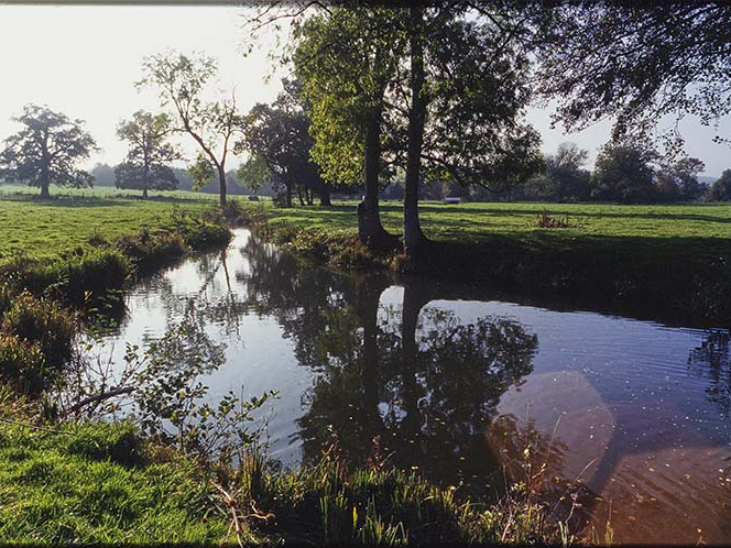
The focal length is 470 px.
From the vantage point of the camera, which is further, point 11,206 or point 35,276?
point 11,206

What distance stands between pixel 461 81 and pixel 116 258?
1231cm

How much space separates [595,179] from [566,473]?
80046 millimetres

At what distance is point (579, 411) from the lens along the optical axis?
21.8ft

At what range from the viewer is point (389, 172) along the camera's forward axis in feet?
74.5

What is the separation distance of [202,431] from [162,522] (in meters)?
2.63

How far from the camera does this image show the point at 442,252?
60.2 feet

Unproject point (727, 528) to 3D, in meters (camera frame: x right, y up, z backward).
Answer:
(3.20, -2.26, -4.25)

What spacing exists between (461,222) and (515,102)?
42.1ft

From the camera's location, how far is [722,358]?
8.89m

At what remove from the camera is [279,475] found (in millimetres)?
4657

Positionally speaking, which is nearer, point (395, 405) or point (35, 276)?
point (395, 405)

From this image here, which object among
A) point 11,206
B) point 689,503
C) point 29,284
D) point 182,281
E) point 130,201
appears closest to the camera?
point 689,503

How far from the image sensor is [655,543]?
4083 millimetres

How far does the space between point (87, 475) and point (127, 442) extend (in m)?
0.85

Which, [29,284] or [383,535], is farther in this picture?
[29,284]

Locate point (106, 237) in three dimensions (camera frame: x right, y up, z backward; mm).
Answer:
(-10975, 1561, -19794)

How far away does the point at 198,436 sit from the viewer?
5.39 meters

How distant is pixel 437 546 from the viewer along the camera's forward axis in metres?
3.64

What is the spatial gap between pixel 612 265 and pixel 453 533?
1266 cm

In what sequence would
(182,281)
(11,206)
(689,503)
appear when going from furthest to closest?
(11,206), (182,281), (689,503)

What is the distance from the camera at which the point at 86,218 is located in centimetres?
2987

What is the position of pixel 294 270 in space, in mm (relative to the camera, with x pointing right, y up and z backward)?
(-3083, 168, -20414)
